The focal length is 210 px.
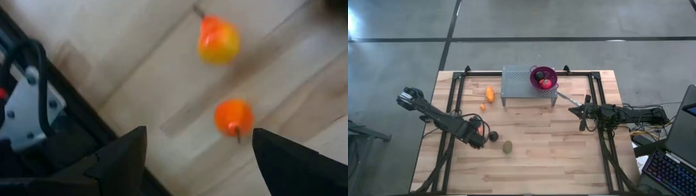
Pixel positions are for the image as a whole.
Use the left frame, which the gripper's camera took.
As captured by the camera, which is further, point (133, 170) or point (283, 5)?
point (283, 5)

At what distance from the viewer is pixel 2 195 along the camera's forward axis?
0.036 meters

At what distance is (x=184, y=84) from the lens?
184mm

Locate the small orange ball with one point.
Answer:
(233, 118)

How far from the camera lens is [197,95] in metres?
0.183

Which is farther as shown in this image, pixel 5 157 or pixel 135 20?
pixel 135 20

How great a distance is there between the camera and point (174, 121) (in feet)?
0.646

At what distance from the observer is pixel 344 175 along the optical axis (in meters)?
0.058

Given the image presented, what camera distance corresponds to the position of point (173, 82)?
187mm

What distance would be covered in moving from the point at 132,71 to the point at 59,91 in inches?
2.98

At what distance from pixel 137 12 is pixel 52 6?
0.295 feet

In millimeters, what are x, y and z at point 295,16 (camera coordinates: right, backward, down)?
(87, -145, -58)

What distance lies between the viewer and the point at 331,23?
0.458ft

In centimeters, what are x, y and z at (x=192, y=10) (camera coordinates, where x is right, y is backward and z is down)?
(1.5, -16.5, -6.9)

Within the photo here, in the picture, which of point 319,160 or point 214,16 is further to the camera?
point 214,16

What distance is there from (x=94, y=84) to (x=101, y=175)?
0.548 ft

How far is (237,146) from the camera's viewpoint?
184mm

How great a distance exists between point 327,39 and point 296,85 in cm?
3.7
